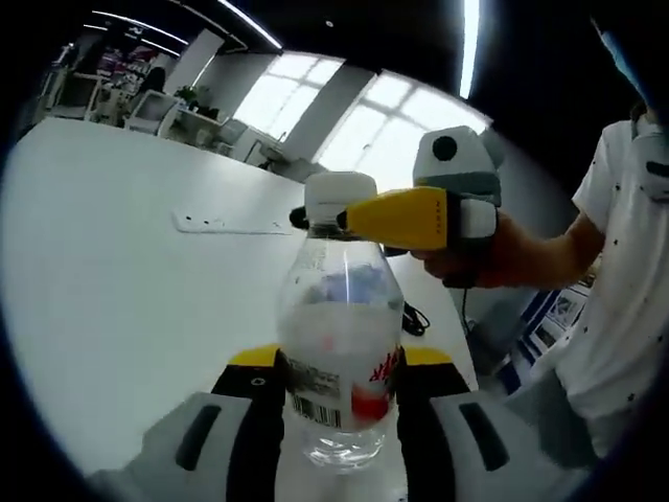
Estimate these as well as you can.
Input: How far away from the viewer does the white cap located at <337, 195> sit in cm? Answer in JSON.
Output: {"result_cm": 8.9}
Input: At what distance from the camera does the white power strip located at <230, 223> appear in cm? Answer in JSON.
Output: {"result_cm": 37.0}
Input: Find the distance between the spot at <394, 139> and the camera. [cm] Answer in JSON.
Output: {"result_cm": 246.3}
